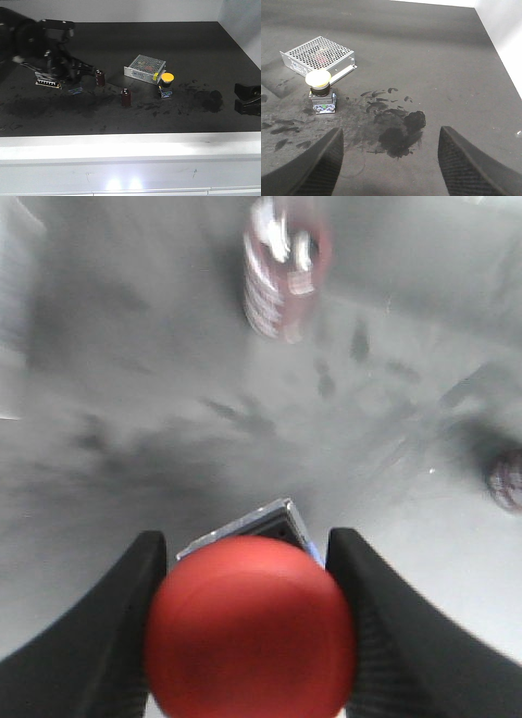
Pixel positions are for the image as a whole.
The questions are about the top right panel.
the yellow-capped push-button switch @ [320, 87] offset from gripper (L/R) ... 4.3 in left
